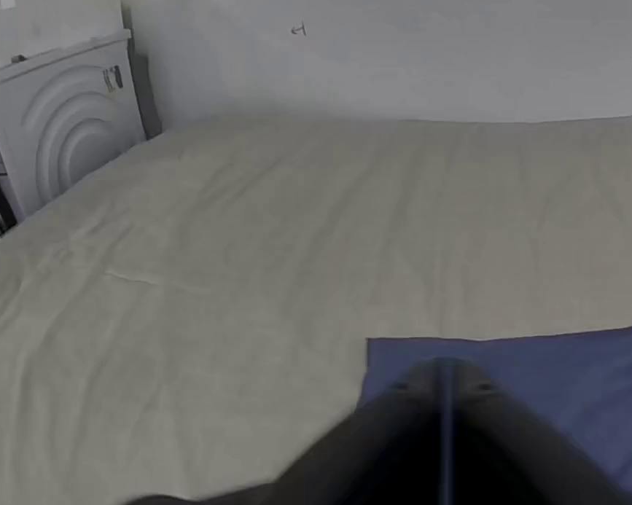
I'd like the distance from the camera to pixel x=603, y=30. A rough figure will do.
0.77 m
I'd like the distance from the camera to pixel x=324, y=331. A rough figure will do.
0.46 m
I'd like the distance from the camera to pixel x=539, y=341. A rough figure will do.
0.38 m
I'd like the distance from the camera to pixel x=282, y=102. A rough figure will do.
1.25 m
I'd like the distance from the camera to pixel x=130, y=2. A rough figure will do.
1.26 m
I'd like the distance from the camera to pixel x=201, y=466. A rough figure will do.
0.35 m
